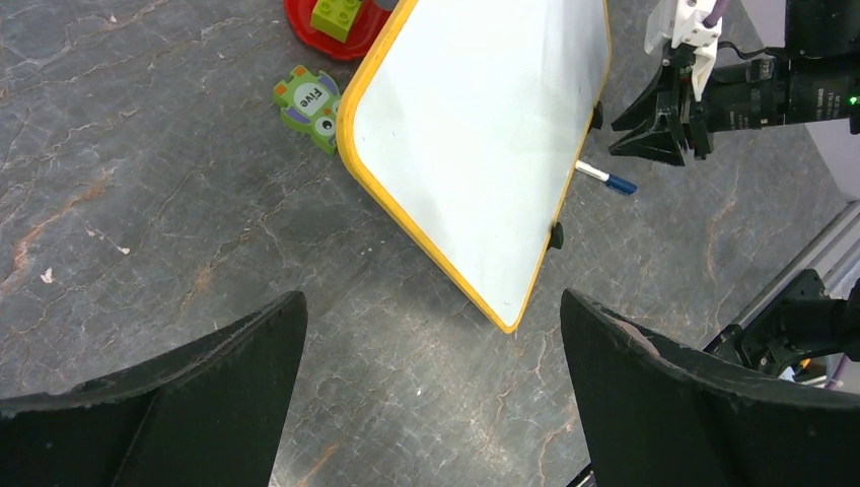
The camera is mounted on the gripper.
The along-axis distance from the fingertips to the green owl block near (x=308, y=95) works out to 10.1 inches.
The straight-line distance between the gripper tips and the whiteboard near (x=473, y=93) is 6.4 inches.
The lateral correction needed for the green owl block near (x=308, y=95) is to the left.
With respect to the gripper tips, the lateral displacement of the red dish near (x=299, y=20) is 4.5 inches left.
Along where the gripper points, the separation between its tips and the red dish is 12.0 inches.
